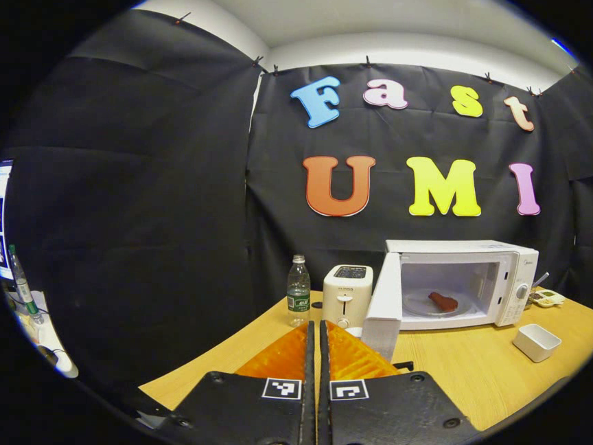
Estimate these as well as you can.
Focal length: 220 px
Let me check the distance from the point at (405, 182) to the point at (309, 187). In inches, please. about 16.0 in
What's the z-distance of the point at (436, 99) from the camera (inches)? about 30.1 in
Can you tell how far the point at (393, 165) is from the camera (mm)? about 835 mm
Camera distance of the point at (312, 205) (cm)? about 91.5 cm
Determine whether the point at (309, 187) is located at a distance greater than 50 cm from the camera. yes
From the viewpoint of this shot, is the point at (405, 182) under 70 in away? yes
